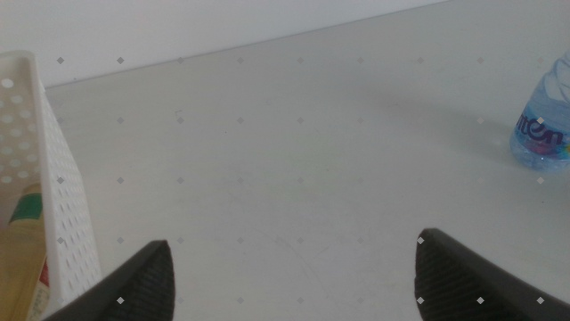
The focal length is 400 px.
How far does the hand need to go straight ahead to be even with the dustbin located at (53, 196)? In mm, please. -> The fingertips would come level with the dustbin located at (53, 196) after a forward move of 114mm.
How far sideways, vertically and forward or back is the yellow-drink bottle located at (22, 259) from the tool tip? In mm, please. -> Relative to the gripper's fingertips, the yellow-drink bottle located at (22, 259) is positioned 196mm left, 106mm down and 151mm forward.
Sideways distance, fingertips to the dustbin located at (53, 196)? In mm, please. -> The left-right offset of the dustbin located at (53, 196) with respect to the end effector is 139mm left.
